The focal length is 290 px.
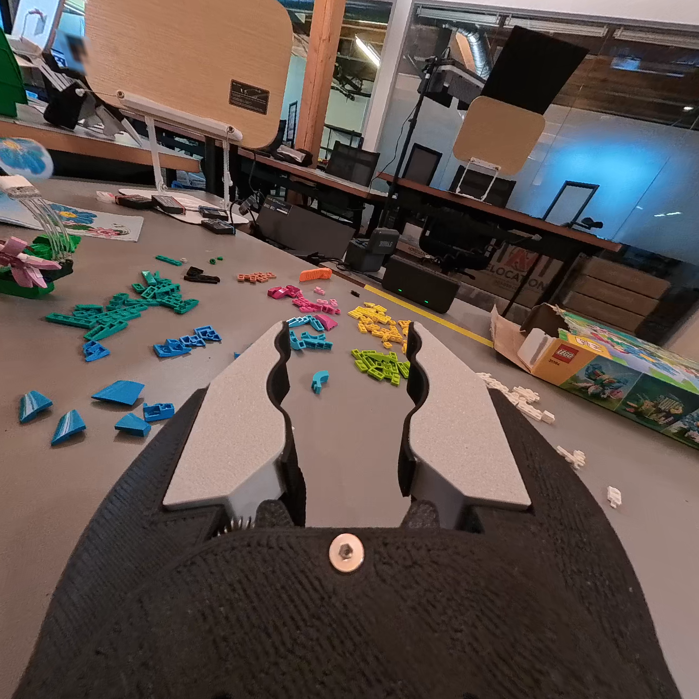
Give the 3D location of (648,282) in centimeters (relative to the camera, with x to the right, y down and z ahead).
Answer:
(295.8, -66.5, 290.4)

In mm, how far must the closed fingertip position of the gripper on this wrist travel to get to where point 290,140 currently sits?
3508

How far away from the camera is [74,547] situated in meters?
0.128

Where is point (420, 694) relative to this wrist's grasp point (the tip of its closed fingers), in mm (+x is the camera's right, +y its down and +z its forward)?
(9, 57, -116)

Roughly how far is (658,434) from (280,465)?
48.0 cm

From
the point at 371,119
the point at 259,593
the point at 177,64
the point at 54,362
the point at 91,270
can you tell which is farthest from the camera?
the point at 371,119

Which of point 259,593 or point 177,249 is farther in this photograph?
point 177,249

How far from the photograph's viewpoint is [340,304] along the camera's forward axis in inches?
16.89

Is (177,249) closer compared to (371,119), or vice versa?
(177,249)

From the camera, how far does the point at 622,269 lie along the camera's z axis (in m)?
2.964

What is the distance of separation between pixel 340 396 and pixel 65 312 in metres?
0.249

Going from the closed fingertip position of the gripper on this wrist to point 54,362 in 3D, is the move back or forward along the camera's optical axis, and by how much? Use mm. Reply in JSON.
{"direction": "forward", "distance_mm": 54}

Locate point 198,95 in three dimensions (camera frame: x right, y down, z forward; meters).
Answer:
(-0.277, -0.467, 0.539)

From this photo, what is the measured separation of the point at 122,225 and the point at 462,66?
1.603m

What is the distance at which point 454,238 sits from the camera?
232.3 cm

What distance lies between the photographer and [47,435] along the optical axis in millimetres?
164

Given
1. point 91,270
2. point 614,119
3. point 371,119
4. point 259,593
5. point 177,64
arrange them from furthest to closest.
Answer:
point 371,119 → point 614,119 → point 177,64 → point 91,270 → point 259,593

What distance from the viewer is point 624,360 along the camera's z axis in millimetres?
355

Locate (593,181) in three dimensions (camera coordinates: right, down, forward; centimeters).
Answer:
(239.0, -164.5, 287.2)

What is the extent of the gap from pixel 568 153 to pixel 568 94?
1.638ft

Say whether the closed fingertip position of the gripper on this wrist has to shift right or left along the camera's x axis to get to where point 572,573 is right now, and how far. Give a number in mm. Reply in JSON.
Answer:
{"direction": "right", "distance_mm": 39}

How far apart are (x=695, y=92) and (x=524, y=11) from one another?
158.7cm

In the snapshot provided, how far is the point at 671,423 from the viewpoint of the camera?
13.53 inches

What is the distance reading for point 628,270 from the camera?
115.94 inches

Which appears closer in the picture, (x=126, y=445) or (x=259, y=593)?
(x=259, y=593)

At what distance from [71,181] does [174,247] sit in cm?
36.4

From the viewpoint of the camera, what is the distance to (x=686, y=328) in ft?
9.288
